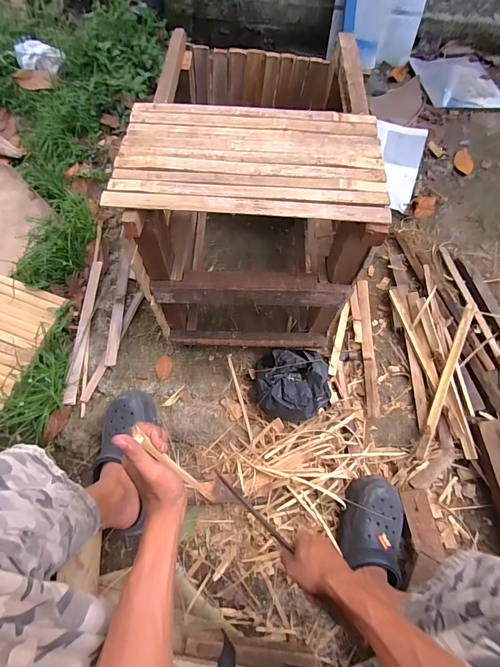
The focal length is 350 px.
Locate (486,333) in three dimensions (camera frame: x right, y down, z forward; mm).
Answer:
(605, 1, 892)

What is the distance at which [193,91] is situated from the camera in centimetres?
77.8

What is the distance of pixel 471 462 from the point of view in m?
0.781

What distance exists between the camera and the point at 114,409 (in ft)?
2.394

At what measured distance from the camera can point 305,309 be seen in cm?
82.5

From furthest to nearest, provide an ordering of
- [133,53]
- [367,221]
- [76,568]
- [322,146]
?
[133,53] → [76,568] → [322,146] → [367,221]

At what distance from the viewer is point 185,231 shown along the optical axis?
2.221 ft

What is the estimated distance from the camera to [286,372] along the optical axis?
80.7cm

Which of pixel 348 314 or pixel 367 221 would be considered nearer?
pixel 367 221

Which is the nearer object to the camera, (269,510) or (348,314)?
(269,510)

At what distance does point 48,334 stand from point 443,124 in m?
1.473

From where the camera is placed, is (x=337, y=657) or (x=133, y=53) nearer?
(x=337, y=657)

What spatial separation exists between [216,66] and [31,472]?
0.832 m

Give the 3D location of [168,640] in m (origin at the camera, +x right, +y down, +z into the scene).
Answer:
(-0.077, 0.290, 0.329)

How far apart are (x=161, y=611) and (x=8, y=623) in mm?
129

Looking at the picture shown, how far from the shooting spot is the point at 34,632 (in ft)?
0.954

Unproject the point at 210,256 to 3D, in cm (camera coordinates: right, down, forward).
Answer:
(-11.0, -21.7, 98.3)

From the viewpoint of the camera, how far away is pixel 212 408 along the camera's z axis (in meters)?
0.810

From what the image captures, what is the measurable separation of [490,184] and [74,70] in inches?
58.70

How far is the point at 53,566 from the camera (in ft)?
1.391

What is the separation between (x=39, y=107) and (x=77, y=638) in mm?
1527

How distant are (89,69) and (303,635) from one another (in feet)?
5.786

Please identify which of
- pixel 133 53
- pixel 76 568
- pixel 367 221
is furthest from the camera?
pixel 133 53
